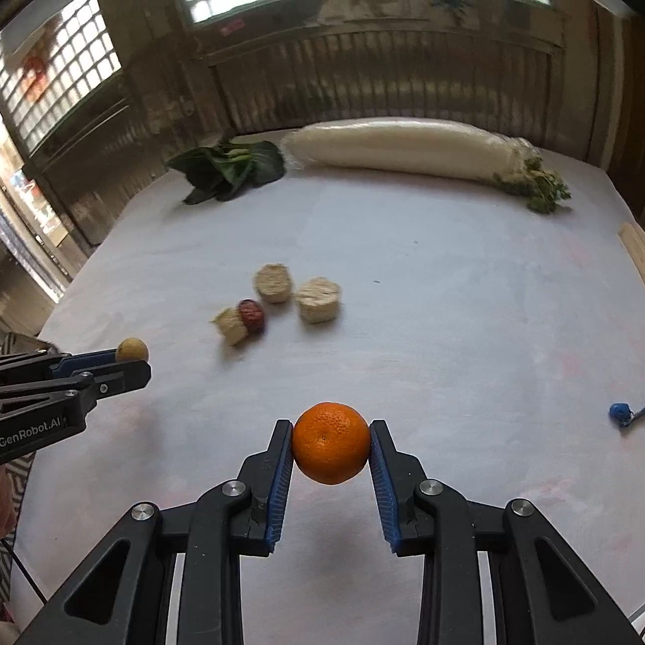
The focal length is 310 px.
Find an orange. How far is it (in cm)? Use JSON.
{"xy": [329, 435], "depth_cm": 10.6}
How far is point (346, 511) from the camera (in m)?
0.14
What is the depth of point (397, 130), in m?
0.26
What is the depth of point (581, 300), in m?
0.18
